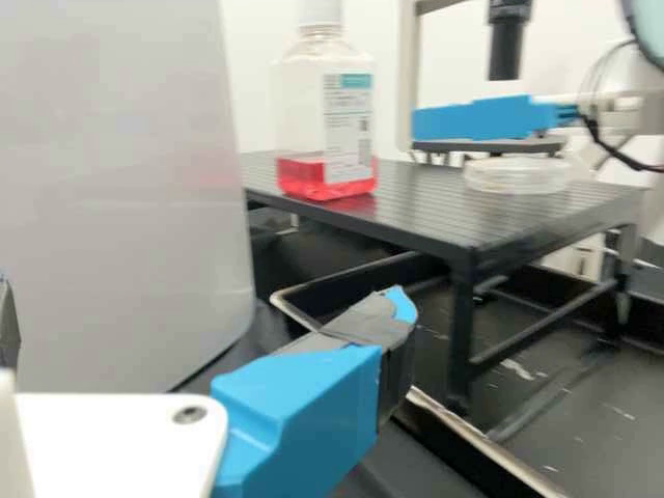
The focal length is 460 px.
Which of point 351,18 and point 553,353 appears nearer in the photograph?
point 553,353

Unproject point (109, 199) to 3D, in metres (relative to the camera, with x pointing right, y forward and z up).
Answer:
(-0.148, 0.316, 0.034)

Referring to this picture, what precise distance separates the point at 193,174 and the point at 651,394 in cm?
40.6

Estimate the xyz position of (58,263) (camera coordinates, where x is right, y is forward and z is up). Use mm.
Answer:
(-169, 293, -8)

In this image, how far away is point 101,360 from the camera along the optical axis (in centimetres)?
32.8

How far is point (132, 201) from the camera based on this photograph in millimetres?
331

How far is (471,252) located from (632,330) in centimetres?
29.2

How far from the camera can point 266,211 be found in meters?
0.89

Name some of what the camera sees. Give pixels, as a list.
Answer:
- lid (516, 164)

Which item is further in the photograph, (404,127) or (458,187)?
(404,127)

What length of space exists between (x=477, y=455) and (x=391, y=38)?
1038 millimetres

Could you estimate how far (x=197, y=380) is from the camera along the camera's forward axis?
410mm

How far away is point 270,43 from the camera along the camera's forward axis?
3.100ft

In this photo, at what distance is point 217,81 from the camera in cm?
38.9

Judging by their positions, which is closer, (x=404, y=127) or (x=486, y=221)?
(x=486, y=221)

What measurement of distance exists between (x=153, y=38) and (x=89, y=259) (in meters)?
0.16

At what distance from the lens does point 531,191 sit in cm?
38.1

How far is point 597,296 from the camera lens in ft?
1.29
